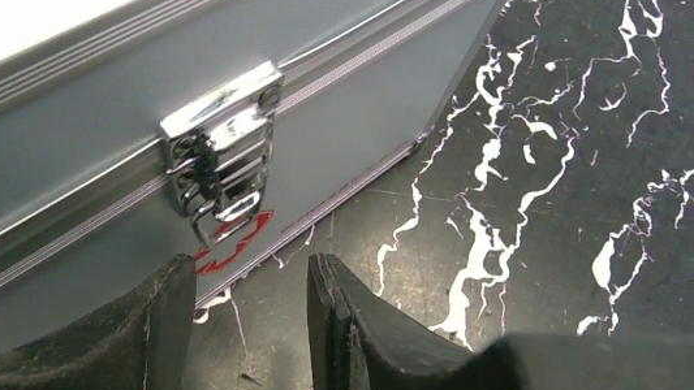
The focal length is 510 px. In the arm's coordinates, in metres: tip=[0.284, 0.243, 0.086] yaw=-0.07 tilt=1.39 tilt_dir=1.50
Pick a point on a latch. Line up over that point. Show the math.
Latch: pixel (218, 138)
Going straight down, the gripper lands at: (247, 329)
Offset right in the image: about -0.008 m
Offset up in the image: about 0.007 m
Image right, in the arm's axes = (cos(yaw), sin(yaw)) = (cos(-0.07), sin(-0.07)) = (0.998, -0.070)
Image up, in the arm's axes = (-sin(yaw), cos(yaw)) = (0.070, 0.998)
Move = offset right * image right + offset up * image up = -0.008 * (0.998, -0.070) + 0.007 * (0.070, 0.998) = (-0.007, 0.008) m
Target = tip + move = (0.284, 0.243) + (-0.007, 0.008) = (0.277, 0.251) m
Distance to move = sqrt((-0.007)^2 + 0.008^2) = 0.011 m
Lined up before the move (within 0.02 m)? 0.011 < 0.02, so yes
